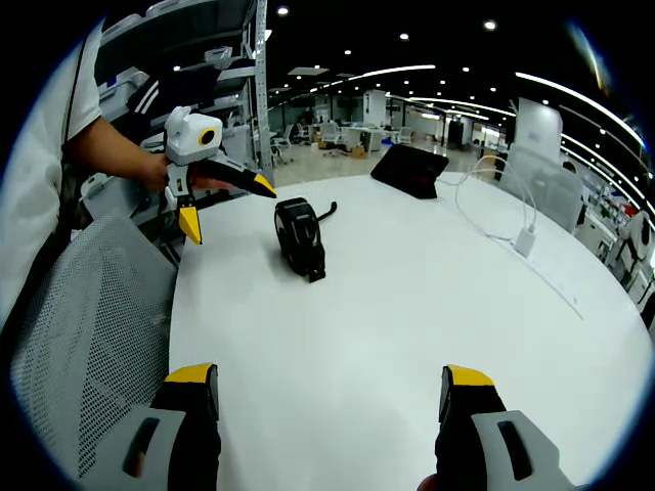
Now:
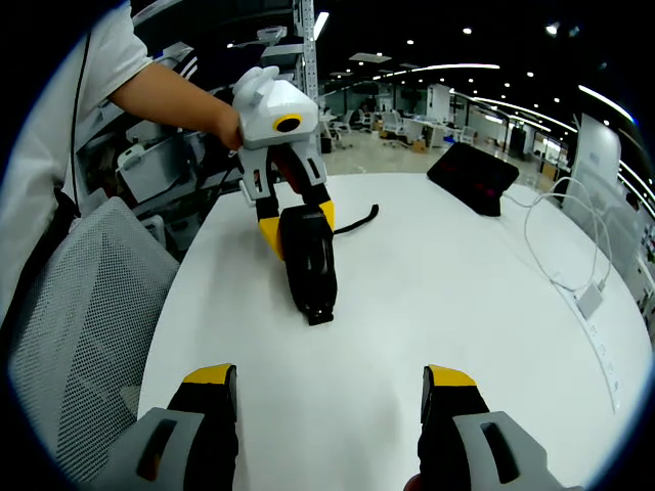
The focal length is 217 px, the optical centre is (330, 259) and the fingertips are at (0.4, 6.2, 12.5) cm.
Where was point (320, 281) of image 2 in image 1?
[314, 248]
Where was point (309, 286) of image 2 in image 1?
[305, 255]
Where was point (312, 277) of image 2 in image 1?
[308, 245]
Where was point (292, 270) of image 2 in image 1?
[291, 244]
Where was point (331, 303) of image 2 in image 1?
[322, 265]
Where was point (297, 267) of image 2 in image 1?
[293, 242]
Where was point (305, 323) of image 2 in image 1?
[306, 281]
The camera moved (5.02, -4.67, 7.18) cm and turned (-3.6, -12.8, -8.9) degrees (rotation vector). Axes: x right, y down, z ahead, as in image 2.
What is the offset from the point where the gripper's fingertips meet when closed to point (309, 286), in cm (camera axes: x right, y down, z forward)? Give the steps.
Match in image 1: (305, 255)
Lens distortion: small
Without the rotation = (305, 255) rotated by (3.6, 12.8, 8.9) degrees = (355, 241)
Parallax in x = 355 - 309 = 46 px
Pixels from centre = 355 - 330 = 25 px
Depth = (focal length * move right - pixels from centre * move ahead) / parallax = (217 * 5.02 - 25 * 7.18) / 46 = (1089.34 - 179.5) / 46 = 909.84 / 46 = 19.8 cm
Right of the camera = (x - centre x) * depth / focal length = (309 - 330) * 19.8 / 217 = -1.9 cm
Down from the camera = (y - centre y) * depth / focal length = (286 - 259) * 19.8 / 217 = 2.5 cm
From the fingertips = (right, down, depth) - fingertips = (-1.9, 2.5, 19.8) - (0.4, 6.2, 12.5) = (-2.3, -3.7, 7.3) cm
Would closing now pinch that exact spot? no
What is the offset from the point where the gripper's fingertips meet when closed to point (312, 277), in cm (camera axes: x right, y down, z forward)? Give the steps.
Match in image 1: (308, 245)
Lens distortion: small
Without the rotation = (308, 245) rotated by (3.6, 12.8, 8.9) degrees = (360, 232)
Parallax in x = 360 - 312 = 48 px
Pixels from centre = 360 - 330 = 30 px
Depth = (focal length * move right - pixels from centre * move ahead) / parallax = (217 * 5.02 - 30 * 7.18) / 48 = (1089.34 - 215.4) / 48 = 873.94 / 48 = 18.2 cm
Right of the camera = (x - centre x) * depth / focal length = (312 - 330) * 18.2 / 217 = -1.5 cm
Down from the camera = (y - centre y) * depth / focal length = (277 - 259) * 18.2 / 217 = 1.5 cm
From the fingertips = (right, down, depth) - fingertips = (-1.5, 1.5, 18.2) - (0.4, 6.2, 12.5) = (-1.9, -4.7, 5.7) cm
Would closing now pinch that exact spot? no
